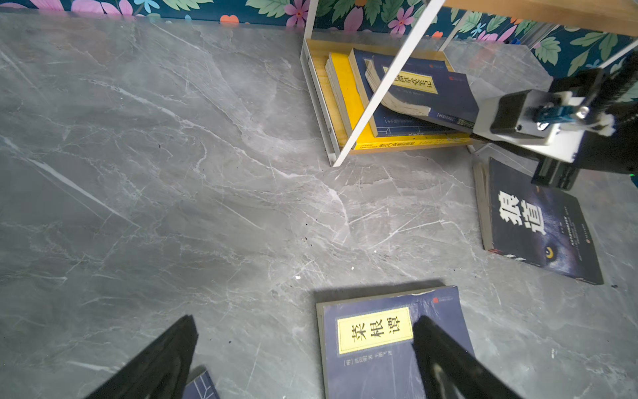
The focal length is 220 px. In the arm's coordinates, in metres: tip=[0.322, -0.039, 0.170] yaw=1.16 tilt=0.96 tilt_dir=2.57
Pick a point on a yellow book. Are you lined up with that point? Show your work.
Yellow book: pixel (337, 67)
Spot straight below the gripper: (275, 324)
Error right in the image ≈ 0.063 m
Error up in the image ≈ 0.303 m
Image right, in the arm's axes = (cos(yaw), sin(yaw)) = (cos(1.16), sin(1.16)) = (0.399, 0.917)
Image up, in the arm's axes = (-sin(yaw), cos(yaw)) = (-0.917, 0.399)
Move = error right × image right + error up × image up = 0.063 × (0.399, 0.917) + 0.303 × (-0.917, 0.399) = (-0.253, 0.179) m
Target = tip + move = (0.322, -0.039) + (-0.253, 0.179) = (0.069, 0.140) m
Distance to move = √((-0.253)² + 0.179²) = 0.310 m
Lined up (within 0.02 m)? 0.310 ≥ 0.02, so no
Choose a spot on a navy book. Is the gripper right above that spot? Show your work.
Navy book: pixel (390, 123)
Spot straight below the gripper: (275, 324)
Error right in the image ≈ 0.134 m
Error up in the image ≈ 0.222 m
Image right, in the arm's axes = (cos(yaw), sin(yaw)) = (cos(1.16), sin(1.16)) = (0.399, 0.917)
Image up, in the arm's axes = (-sin(yaw), cos(yaw)) = (-0.917, 0.399)
Move = error right × image right + error up × image up = 0.134 × (0.399, 0.917) + 0.222 × (-0.917, 0.399) = (-0.150, 0.211) m
Target = tip + move = (0.322, -0.039) + (-0.150, 0.211) = (0.172, 0.172) m
Distance to move = √((-0.150)² + 0.211²) = 0.259 m
Lined up (within 0.02 m)? 0.259 ≥ 0.02, so no
